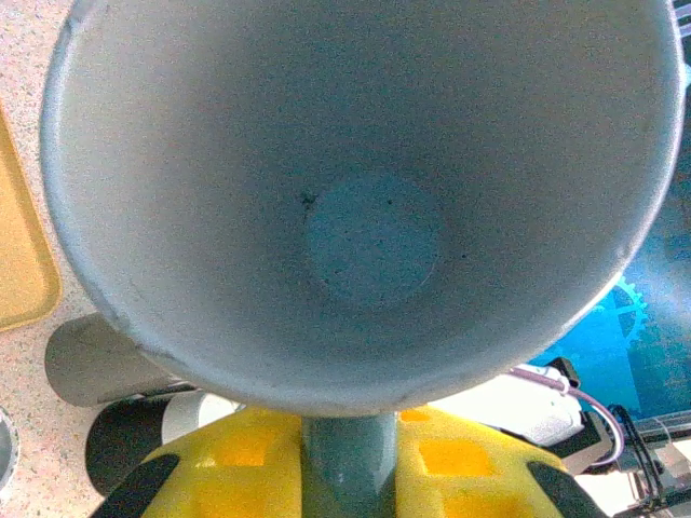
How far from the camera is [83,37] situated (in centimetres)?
6.1

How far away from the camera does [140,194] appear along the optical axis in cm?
6.7

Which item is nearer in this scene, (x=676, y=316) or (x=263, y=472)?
(x=263, y=472)

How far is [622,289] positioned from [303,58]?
2.576ft

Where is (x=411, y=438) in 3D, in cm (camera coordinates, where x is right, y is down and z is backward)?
(1.1, 2.9, -6.8)

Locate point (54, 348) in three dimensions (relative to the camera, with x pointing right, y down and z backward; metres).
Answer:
(-0.241, 0.074, -0.344)

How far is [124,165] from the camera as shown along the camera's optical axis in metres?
0.066

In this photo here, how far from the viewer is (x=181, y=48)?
71 mm

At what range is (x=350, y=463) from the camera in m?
0.064

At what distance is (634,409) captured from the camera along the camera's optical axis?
28.09 inches

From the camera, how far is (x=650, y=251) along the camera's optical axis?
2.257 ft

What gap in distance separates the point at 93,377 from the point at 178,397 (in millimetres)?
70

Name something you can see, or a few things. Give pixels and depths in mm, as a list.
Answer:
- grey mug (92, 362): 334 mm

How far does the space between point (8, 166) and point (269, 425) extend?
407 millimetres

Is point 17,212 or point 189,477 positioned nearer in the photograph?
point 189,477

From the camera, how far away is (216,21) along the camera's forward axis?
72 millimetres

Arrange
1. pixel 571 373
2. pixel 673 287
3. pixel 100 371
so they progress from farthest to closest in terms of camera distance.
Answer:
1. pixel 673 287
2. pixel 571 373
3. pixel 100 371

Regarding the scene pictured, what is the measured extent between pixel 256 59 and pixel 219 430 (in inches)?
2.64
